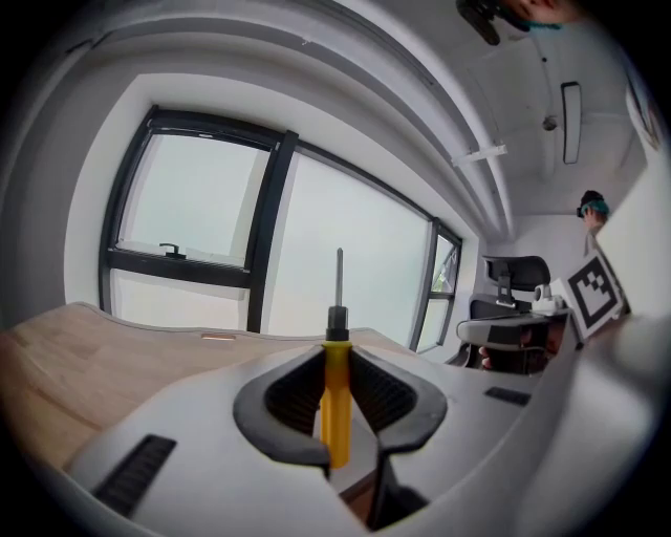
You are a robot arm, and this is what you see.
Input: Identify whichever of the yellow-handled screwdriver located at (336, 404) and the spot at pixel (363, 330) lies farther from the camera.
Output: the spot at pixel (363, 330)
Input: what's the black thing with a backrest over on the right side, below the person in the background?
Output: it's an office chair.
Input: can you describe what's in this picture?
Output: a fisheye view of a bright room with big black-framed windows, a wooden surface, an office chair, and a gripper's dark jaws holding a tool upright.
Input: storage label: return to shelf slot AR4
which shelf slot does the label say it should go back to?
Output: it should go back to slot AR4.
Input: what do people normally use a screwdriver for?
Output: it's used for tightening or loosening screws.
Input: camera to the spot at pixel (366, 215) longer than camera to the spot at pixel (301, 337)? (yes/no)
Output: yes
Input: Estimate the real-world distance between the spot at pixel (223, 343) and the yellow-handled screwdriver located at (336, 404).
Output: approximately 19.5 in
